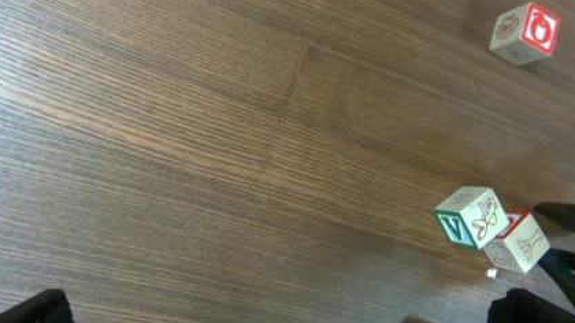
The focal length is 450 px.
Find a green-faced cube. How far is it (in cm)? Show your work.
Position in the image: (471, 216)
Opposite edges: (445, 233), (498, 202)
Span in pixels = √((498 - 445)² + (233 - 202)²) = 61 px
Actual span ≈ 4.0 cm
Depth = focal length · actual span / span in pixels = 450 · 4.0 / 61 = 29.5 cm
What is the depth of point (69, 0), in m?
0.25
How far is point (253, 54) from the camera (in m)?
0.28
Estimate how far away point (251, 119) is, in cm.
27.5
